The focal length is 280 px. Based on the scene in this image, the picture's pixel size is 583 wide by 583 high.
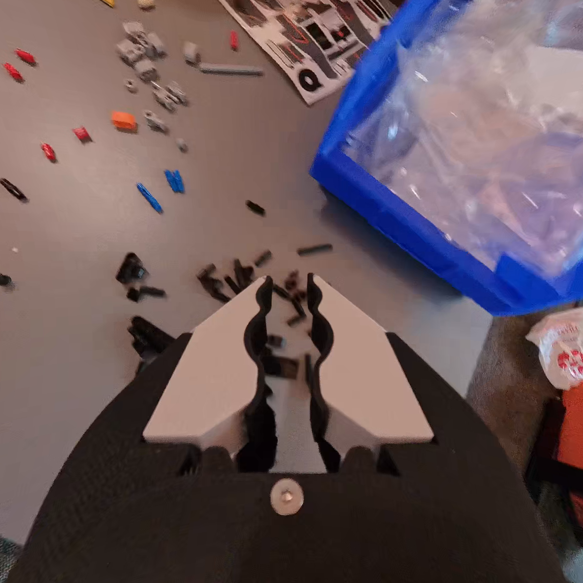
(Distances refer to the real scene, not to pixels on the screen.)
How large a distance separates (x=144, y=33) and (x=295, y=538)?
0.349 m

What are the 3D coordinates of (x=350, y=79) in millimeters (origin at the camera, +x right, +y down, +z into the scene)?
(34, -121, 166)

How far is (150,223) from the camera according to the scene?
8.57 inches

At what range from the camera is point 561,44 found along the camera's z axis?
21.5 centimetres

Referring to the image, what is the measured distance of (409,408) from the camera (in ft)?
0.224

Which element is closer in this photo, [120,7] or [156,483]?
[156,483]

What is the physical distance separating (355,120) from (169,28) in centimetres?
18.9

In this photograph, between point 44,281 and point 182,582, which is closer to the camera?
point 182,582

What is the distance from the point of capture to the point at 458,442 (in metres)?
0.061

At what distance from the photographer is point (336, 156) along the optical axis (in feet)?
0.684

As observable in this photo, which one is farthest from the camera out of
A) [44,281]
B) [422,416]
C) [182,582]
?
[44,281]

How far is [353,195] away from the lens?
222 mm

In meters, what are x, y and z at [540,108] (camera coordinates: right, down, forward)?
(0.179, -0.130, 0.207)

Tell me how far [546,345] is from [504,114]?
1.383 meters

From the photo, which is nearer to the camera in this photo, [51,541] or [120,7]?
[51,541]

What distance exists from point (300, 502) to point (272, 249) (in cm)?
20.3

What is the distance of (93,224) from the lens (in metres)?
0.207

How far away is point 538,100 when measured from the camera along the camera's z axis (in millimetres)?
208

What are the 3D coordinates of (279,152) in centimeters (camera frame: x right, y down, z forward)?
(-1.1, -12.5, 25.8)

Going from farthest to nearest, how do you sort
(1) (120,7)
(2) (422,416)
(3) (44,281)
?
1. (1) (120,7)
2. (3) (44,281)
3. (2) (422,416)

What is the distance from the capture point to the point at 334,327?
3.77 inches

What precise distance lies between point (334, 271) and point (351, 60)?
0.228 m

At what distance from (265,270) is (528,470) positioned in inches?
59.05
